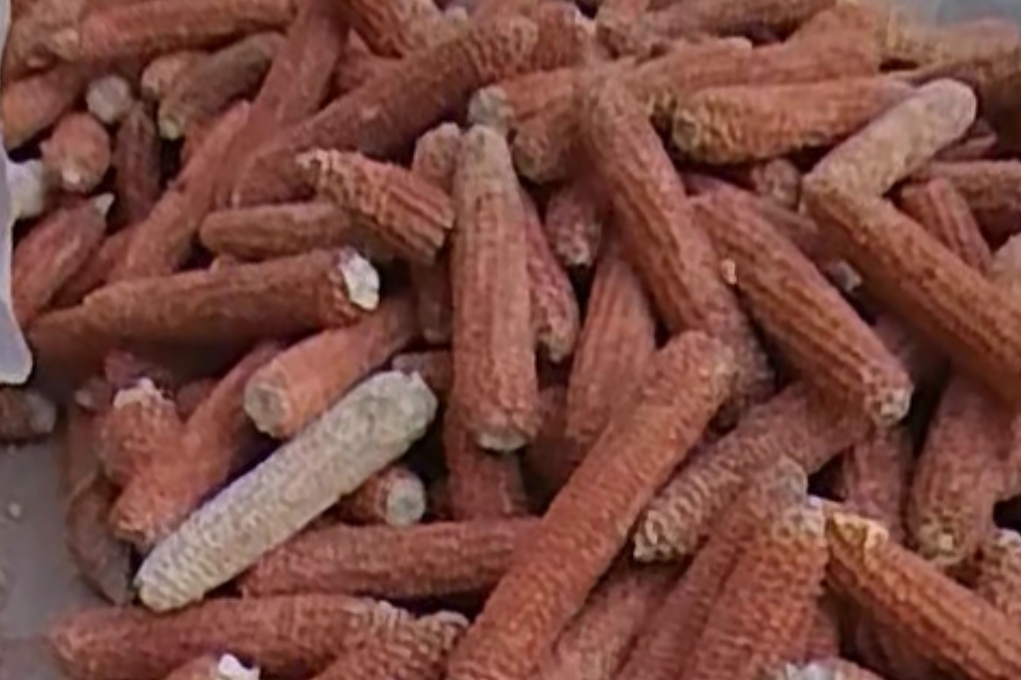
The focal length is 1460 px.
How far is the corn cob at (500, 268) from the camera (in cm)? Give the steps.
Edge pixels: (482, 124), (496, 452)
Physical span ≈ 13.8 cm
Apparent span = √((496 - 482)² + (452 - 124)²) = 328 px
Distance = focal length × physical span / apparent span = 1460 × 13.8 / 328 = 61.4 cm
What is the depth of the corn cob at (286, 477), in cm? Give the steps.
Edge pixels: (142, 604), (427, 384)
Physical span ≈ 14.9 cm
Apparent span = √((427 - 142)² + (604 - 384)²) = 360 px
Distance = focal length × physical span / apparent span = 1460 × 14.9 / 360 = 60.4 cm
